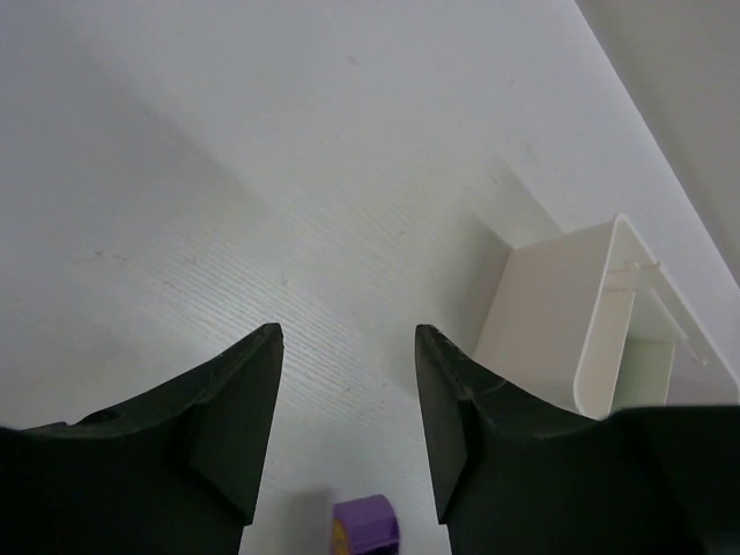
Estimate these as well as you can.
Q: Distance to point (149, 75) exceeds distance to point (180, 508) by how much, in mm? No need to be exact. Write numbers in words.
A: One hundred forty-seven millimetres
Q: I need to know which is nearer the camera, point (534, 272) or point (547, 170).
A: Point (534, 272)
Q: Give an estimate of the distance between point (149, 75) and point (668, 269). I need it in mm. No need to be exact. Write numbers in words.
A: Six hundred ten millimetres
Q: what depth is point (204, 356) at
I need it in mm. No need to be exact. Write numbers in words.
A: Two hundred twenty-one millimetres
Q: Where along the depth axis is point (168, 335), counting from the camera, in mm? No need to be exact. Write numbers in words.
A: Two hundred twelve millimetres
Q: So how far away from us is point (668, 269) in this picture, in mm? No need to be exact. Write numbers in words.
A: Five hundred seventy-four millimetres
